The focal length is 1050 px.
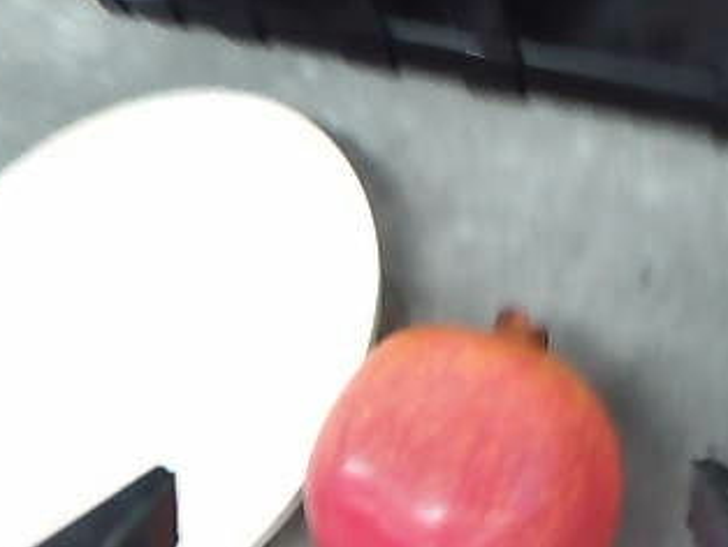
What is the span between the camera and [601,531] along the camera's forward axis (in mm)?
243

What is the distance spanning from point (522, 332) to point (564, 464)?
4.9 centimetres

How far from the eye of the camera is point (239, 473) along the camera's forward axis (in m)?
0.334

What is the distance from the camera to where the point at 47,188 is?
1.371 ft

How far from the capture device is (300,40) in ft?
1.372

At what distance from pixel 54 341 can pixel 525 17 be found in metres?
0.208

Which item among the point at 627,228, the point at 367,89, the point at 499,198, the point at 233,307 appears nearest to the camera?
the point at 627,228

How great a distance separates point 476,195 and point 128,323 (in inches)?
5.35

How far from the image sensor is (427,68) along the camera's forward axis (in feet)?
1.255

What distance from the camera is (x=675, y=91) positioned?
317 mm

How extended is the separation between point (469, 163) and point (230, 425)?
119mm

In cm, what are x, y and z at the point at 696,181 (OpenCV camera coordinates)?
(10.3, -2.8, 32.0)

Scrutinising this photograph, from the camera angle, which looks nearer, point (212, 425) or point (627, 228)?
point (627, 228)

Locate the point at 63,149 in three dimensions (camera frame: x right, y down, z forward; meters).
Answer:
(-0.116, -0.048, 0.414)

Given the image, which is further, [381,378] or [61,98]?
[61,98]

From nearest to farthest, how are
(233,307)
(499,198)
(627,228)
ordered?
(627,228)
(499,198)
(233,307)

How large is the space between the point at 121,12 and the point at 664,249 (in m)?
0.283

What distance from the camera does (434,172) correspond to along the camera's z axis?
0.364 m

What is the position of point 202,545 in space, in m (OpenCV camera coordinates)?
(-0.048, 0.082, 0.321)

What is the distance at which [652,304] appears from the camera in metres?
0.305

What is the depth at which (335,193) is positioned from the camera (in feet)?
1.183

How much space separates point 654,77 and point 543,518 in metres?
0.157

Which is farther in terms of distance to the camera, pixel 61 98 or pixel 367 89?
pixel 61 98
